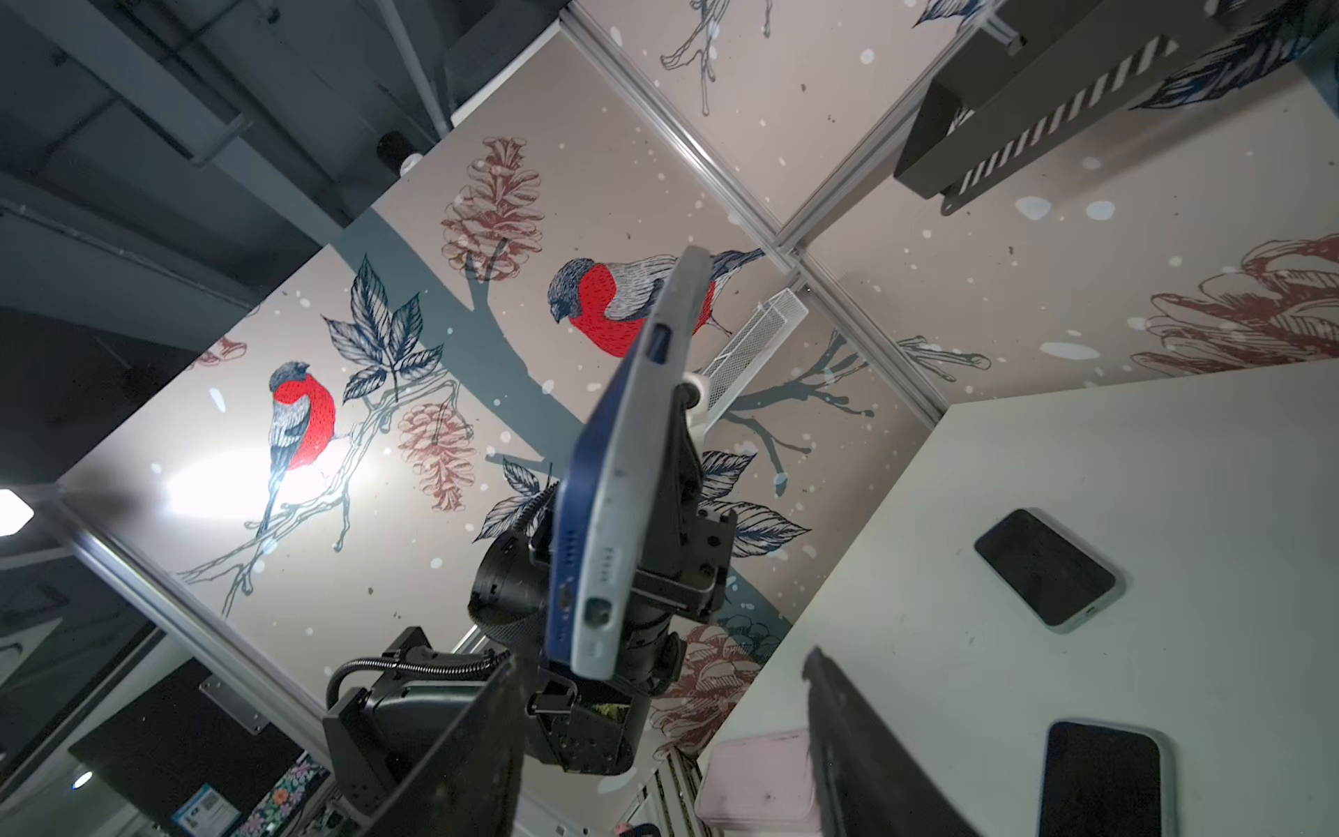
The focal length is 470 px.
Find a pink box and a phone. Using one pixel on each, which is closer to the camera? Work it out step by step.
Pink box: at (755, 794), depth ≈ 54.8 cm
Phone: at (1053, 573), depth ≈ 47.2 cm
Compare the depths: 47.2 < 54.8
Closer to the camera: phone
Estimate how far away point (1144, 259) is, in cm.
49.1
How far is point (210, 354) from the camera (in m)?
0.703
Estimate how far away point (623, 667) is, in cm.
28.6
